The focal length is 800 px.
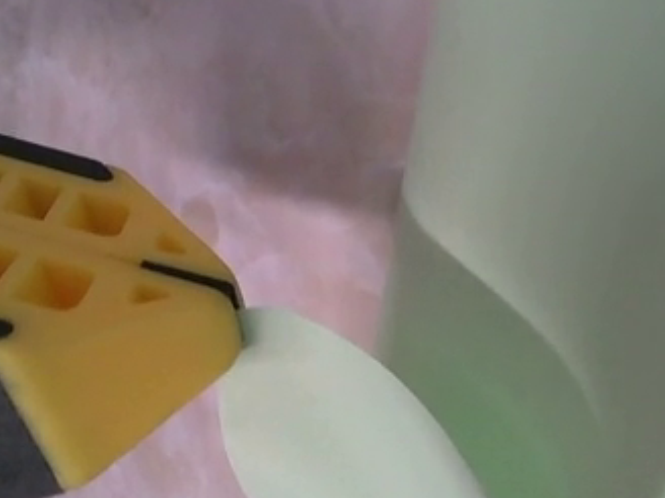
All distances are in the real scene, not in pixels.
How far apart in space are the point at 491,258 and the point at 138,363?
0.063m

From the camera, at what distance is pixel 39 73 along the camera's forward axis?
1.187 feet

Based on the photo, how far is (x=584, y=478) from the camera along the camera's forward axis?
4.95 inches

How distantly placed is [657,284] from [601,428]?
0.025 meters

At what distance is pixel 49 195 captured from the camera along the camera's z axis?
14.7 cm

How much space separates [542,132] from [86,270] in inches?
3.09

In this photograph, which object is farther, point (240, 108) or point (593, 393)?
point (240, 108)

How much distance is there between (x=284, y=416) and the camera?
0.472ft

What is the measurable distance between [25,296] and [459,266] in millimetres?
76

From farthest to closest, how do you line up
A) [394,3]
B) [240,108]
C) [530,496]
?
1. [240,108]
2. [394,3]
3. [530,496]

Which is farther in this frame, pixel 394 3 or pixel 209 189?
pixel 209 189

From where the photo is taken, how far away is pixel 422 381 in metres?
0.161

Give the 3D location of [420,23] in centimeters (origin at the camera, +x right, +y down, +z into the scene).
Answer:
(1.7, -4.3, 15.2)

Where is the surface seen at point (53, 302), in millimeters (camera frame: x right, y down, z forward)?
(-46, 9, 135)

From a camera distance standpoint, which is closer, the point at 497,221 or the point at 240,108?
the point at 497,221

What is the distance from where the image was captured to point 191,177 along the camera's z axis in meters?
0.243

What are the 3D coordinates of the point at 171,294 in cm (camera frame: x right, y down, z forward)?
(-2.6, 0.8, 13.3)

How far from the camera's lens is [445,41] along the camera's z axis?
0.147 meters

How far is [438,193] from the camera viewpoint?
0.152 m

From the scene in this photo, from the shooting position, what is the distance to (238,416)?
15.4cm

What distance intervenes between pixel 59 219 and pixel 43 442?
3.8cm

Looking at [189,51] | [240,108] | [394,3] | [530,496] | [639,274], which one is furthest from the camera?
[189,51]
